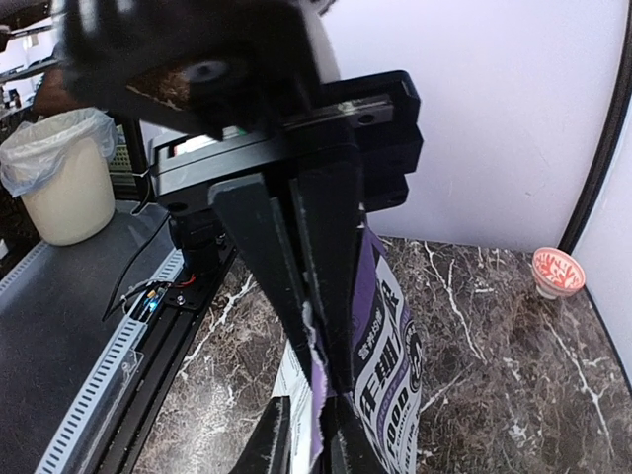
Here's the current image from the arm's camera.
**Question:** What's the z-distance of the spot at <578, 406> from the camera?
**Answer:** 336mm, roughly.

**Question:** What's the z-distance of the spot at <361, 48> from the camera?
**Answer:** 523mm, roughly.

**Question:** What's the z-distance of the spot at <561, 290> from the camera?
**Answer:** 459mm, roughly.

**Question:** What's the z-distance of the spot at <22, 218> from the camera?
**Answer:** 639mm, roughly.

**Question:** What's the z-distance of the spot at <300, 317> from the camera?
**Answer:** 103mm, roughly.

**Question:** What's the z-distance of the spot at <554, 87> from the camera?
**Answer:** 471mm, roughly.

